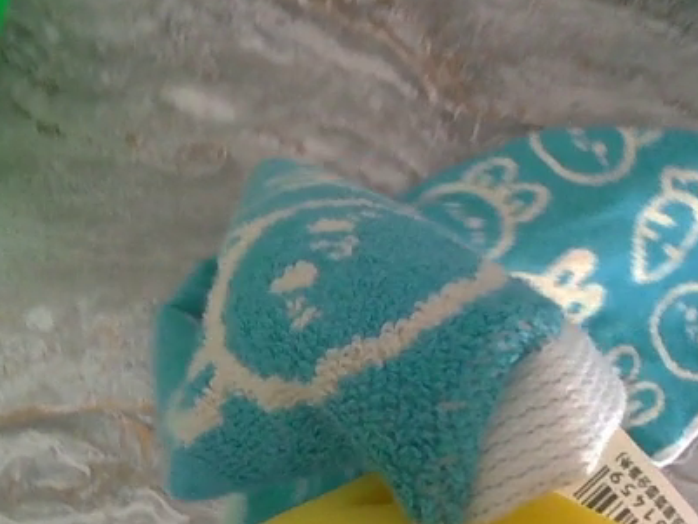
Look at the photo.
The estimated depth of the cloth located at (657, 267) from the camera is 0.303 m.
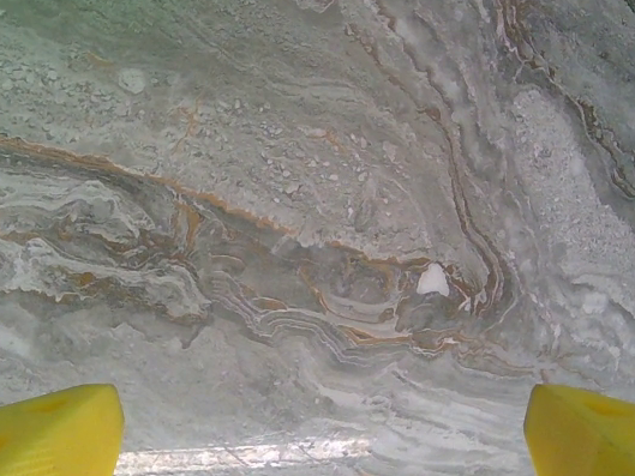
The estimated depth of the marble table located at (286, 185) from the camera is 0.223 m.
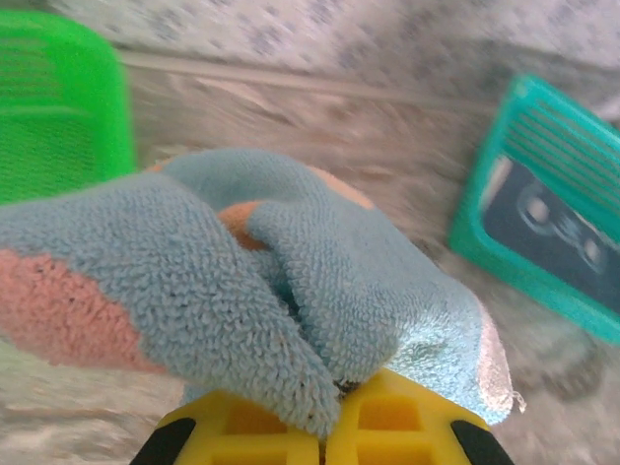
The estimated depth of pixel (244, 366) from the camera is 0.060 m.
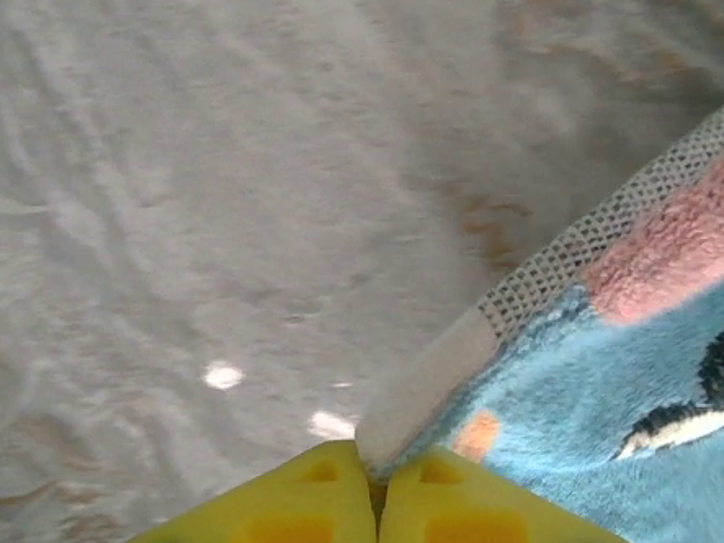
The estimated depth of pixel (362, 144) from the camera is 0.203 m.
